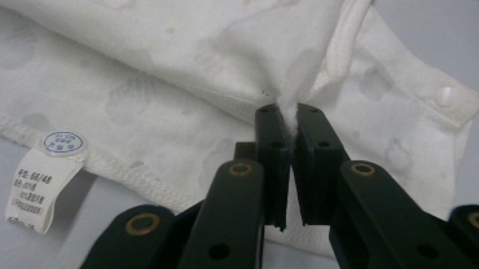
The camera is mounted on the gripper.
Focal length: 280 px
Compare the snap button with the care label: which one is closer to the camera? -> care label
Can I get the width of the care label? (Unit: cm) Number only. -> 1.8
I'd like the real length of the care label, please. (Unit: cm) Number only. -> 3.3
